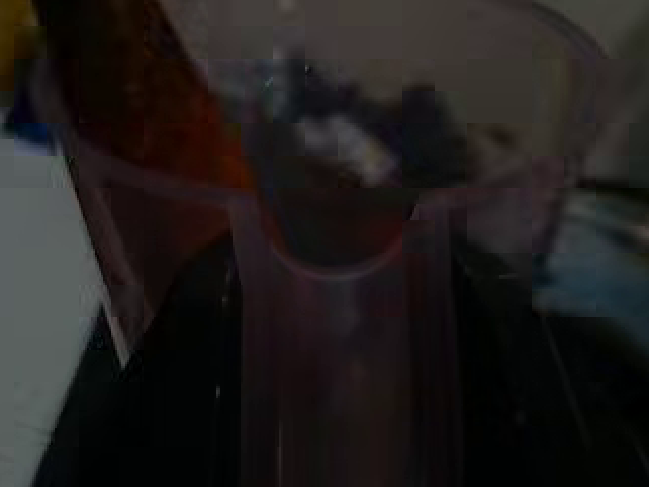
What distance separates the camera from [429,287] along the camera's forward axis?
92 mm

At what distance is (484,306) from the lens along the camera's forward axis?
0.277ft

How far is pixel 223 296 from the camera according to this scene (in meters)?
0.086

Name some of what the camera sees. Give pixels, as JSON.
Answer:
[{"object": "carrot", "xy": [124, 57]}, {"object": "cup", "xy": [375, 257]}]

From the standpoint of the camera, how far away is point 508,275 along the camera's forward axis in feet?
0.295

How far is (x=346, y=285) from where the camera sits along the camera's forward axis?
9.3 cm

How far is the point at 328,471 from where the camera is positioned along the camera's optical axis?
95mm

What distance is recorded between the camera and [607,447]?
0.072 m

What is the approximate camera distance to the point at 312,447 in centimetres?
9.5

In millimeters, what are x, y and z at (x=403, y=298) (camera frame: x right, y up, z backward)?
(9, -6, -93)

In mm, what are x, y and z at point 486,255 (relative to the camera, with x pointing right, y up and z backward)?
(18, -1, -93)

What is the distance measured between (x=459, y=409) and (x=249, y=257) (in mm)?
27
